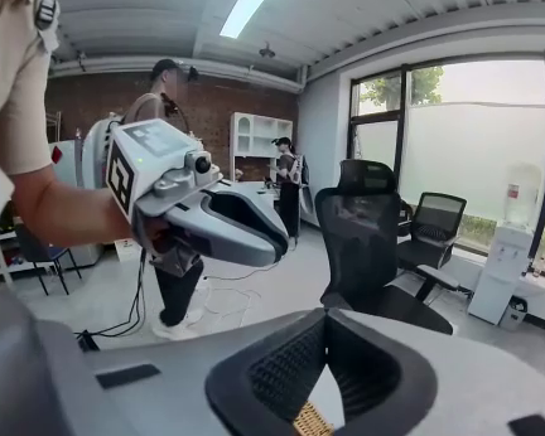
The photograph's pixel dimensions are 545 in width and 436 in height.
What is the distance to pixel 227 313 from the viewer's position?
156.8 centimetres

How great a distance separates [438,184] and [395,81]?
63.62 inches

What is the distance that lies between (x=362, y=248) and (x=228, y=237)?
0.89m

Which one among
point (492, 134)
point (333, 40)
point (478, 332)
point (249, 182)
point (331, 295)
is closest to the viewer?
point (331, 295)

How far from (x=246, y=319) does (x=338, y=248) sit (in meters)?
1.07

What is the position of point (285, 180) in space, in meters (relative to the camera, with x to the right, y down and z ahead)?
(0.190, -0.568, 2.881)

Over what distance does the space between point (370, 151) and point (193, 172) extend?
299.0cm

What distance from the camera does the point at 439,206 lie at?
1.40 metres

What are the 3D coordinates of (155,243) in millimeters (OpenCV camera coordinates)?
(-114, 24, 180)

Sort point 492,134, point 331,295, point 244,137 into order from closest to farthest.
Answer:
point 331,295 → point 492,134 → point 244,137

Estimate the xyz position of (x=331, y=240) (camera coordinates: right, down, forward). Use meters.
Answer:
(0.270, 0.105, 0.850)

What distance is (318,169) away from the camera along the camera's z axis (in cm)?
319.5

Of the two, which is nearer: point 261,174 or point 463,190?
point 463,190

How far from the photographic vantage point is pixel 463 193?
1.42m

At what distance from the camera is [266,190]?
3.02 metres

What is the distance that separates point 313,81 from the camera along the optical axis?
9.735 ft

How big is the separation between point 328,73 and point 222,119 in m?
1.93

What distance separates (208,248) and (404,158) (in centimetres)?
272.2

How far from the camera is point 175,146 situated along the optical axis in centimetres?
19.7

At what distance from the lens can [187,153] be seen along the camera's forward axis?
0.20 metres

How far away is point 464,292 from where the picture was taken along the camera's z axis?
47.26 inches

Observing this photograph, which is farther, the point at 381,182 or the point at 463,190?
the point at 463,190

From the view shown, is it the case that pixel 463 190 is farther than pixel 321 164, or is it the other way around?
pixel 321 164
